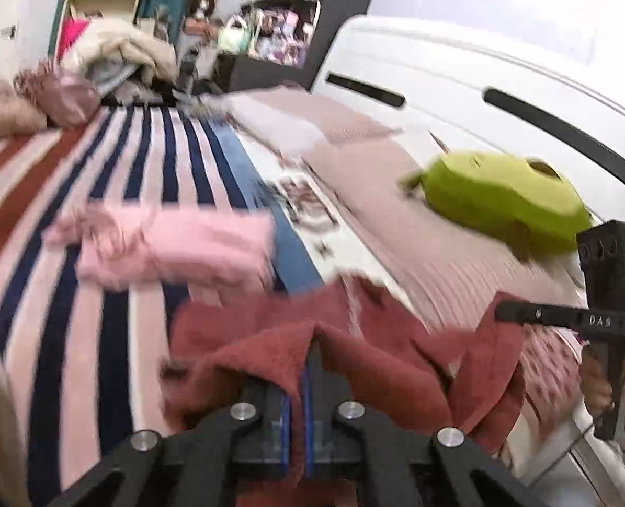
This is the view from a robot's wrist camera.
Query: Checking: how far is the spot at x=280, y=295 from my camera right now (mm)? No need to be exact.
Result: About 404 mm
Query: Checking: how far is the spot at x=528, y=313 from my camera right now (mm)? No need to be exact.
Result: About 225 mm
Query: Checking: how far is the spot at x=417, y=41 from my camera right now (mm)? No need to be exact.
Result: About 940 mm
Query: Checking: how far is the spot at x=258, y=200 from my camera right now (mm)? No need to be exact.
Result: About 629 mm
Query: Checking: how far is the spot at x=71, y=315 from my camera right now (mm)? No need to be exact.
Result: About 265 mm
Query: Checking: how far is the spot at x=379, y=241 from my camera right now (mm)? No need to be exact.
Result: About 561 mm
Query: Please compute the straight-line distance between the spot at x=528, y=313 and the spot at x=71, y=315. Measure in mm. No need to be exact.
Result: About 442 mm
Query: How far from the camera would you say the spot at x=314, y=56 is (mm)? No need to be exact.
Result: About 1371 mm
